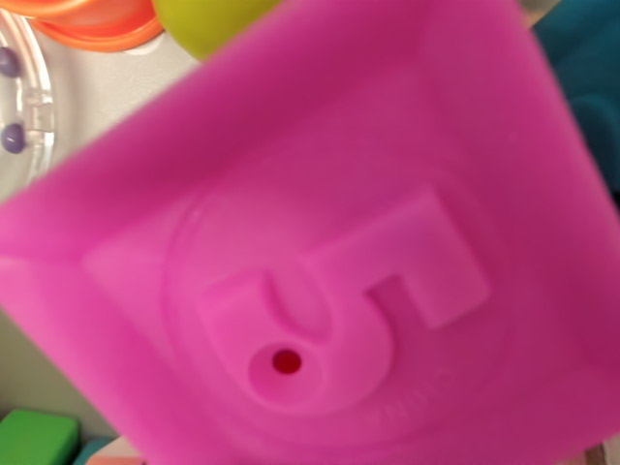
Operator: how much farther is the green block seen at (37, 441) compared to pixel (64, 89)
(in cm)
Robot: Behind pixel (64, 89), at a greater camera distance, sits the green block seen at (37, 441), by 2.6 centimeters.
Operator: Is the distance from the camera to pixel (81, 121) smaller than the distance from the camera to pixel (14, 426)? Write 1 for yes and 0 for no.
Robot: 1
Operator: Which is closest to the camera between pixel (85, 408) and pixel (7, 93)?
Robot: Weighing pixel (85, 408) against pixel (7, 93) for camera distance, the nearer is pixel (7, 93).
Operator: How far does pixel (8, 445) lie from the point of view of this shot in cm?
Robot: In camera coordinates, pixel (8, 445) has a depth of 14.5 centimeters.
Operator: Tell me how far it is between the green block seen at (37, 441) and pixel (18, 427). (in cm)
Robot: distance from the green block seen at (37, 441) to pixel (18, 427) is roughly 0.8 centimeters
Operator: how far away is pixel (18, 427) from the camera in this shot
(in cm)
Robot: Looking through the camera, pixel (18, 427) is about 15.0 centimeters away.
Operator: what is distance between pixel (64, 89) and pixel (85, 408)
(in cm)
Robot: Pixel (64, 89) and pixel (85, 408) sit about 9.5 centimeters from each other.
